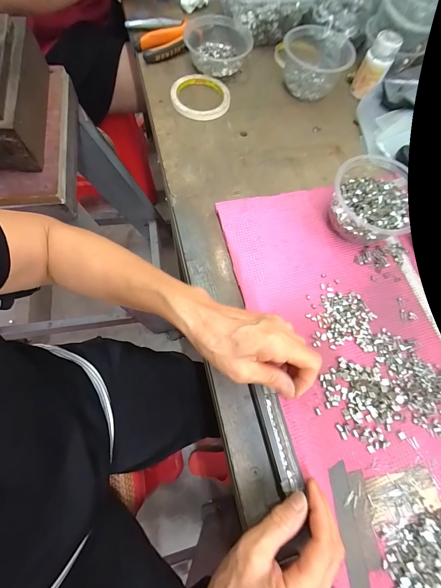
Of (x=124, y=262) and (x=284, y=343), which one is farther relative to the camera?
(x=124, y=262)

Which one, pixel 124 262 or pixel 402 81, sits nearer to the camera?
pixel 124 262

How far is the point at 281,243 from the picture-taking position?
1.214ft

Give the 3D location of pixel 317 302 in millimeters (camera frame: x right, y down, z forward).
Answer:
(121, 10, 343)

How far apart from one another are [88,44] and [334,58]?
53.0cm

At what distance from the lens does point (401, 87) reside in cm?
48.0

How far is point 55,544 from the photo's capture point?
0.31 metres

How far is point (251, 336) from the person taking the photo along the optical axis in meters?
0.24

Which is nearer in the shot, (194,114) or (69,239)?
(69,239)

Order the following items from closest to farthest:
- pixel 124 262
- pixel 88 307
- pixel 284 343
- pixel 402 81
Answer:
pixel 284 343 < pixel 124 262 < pixel 402 81 < pixel 88 307

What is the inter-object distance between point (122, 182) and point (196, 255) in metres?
0.53

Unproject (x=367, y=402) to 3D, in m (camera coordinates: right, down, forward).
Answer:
(0.162, 0.120, 0.301)

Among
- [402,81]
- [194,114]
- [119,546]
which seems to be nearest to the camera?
[119,546]

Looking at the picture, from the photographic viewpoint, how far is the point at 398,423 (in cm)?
30.0

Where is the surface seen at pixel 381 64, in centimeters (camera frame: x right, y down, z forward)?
(26.0, -37.1, 44.3)

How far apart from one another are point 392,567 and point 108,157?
858mm

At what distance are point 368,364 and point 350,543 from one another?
6.78 inches

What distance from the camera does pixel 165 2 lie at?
55.0 centimetres

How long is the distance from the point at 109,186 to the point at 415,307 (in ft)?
2.52

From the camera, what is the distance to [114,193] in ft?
2.64

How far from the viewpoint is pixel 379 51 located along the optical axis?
43.4 centimetres

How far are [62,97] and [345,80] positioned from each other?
0.52 metres

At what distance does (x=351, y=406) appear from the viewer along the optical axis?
0.985 feet
